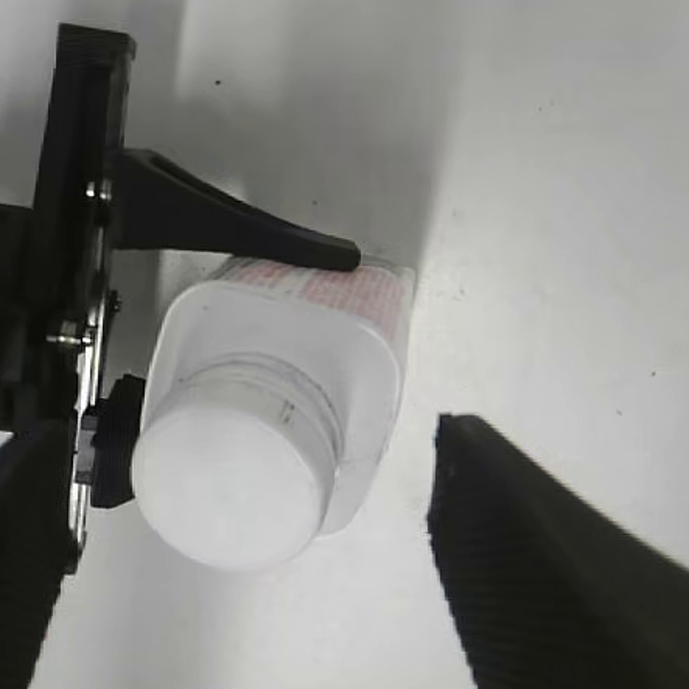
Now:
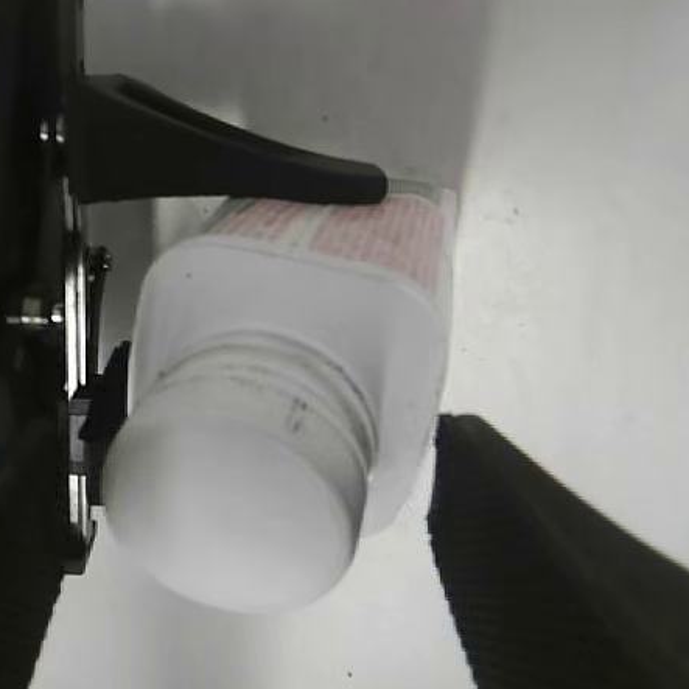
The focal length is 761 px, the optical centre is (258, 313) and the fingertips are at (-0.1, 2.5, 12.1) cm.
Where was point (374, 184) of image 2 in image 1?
[350, 255]
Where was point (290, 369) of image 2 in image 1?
[282, 381]
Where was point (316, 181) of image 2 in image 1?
[305, 248]
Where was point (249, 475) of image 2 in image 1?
[249, 454]
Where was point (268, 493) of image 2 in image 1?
[262, 469]
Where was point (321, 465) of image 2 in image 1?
[304, 451]
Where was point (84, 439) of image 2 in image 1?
[95, 446]
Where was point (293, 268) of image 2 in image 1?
[287, 309]
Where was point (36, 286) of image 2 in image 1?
[71, 314]
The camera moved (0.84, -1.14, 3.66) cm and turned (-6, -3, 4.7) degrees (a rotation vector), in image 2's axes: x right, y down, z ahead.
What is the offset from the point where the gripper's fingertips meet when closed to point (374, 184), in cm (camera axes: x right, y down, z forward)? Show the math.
In image 1: (350, 255)
Lens distortion: small
Corrected for the turn = (350, 255) rotated by (6, 3, -4.7) degrees = (384, 164)
Parallax in y = 164 - 184 = -20 px
Pixels from centre = 164 - 313 = -149 px
Depth = (focal length * move down - pixels from centre * move ahead) / parallax = (761 * (-1.14) - (-149) * 3.66) / (-20) = (-867.54 - (-545.34)) / (-20) = -322.2 / (-20) = 16.1 cm
Right of the camera = (x - centre x) * depth / focal length = (374 - 258) * 16.1 / 761 = 2.5 cm
Down from the camera = (y - centre y) * depth / focal length = (184 - 313) * 16.1 / 761 = -2.7 cm
From the fingertips = (right, down, depth) - fingertips = (2.5, -2.7, 16.1) - (-0.1, 2.5, 12.1) = (2.6, -5.2, 4.0) cm
Is that point where the fingertips would close? no
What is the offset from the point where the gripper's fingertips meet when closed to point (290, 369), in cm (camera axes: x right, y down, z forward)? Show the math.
In image 1: (282, 381)
Lens distortion: small
Corrected for the turn = (282, 381) rotated by (6, 3, -4.7) degrees = (324, 297)
Parallax in y = 297 - 369 = -72 px
Pixels from centre = 297 - 313 = -16 px
Depth = (focal length * move down - pixels from centre * move ahead) / parallax = (761 * (-1.14) - (-16) * 3.66) / (-72) = (-867.54 - (-58.56)) / (-72) = -808.98 / (-72) = 11.2 cm
Right of the camera = (x - centre x) * depth / focal length = (290 - 258) * 11.2 / 761 = 0.5 cm
Down from the camera = (y - centre y) * depth / focal length = (369 - 313) * 11.2 / 761 = 0.8 cm
From the fingertips = (right, down, depth) - fingertips = (0.5, 0.8, 11.2) - (-0.1, 2.5, 12.1) = (0.6, -1.7, -0.9) cm
Is that point where the fingertips would close? no
